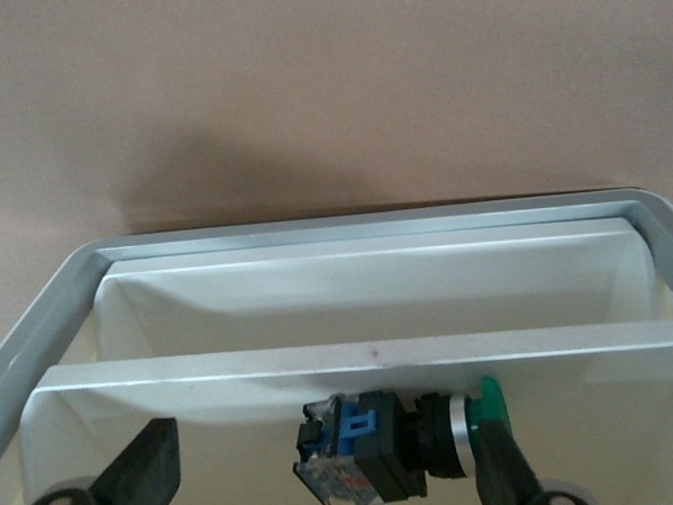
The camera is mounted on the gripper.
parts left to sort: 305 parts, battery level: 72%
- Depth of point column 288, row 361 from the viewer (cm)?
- 18.6 cm
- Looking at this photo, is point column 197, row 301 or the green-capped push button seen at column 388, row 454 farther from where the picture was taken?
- point column 197, row 301
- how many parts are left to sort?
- there are 305 parts left to sort.
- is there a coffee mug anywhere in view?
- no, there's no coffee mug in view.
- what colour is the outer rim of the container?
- grey
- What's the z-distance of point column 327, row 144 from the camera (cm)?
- 23.3 cm
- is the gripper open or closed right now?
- the gripper is open, with its two fingers spread well apart.
